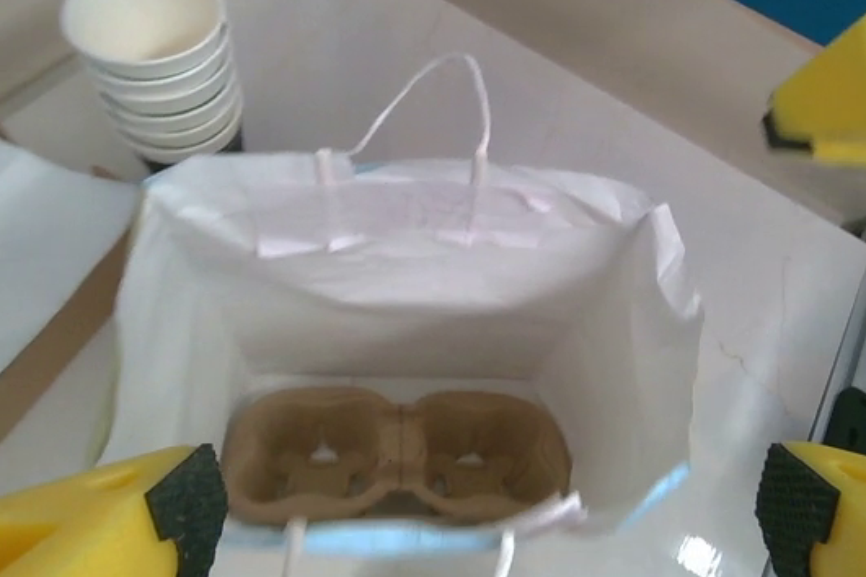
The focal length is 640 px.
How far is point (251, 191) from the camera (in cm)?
26.2
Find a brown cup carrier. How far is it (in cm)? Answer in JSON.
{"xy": [315, 453], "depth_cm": 44.3}
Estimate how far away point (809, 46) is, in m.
0.572
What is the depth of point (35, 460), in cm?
42.0
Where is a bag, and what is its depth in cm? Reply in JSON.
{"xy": [405, 279], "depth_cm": 33.4}
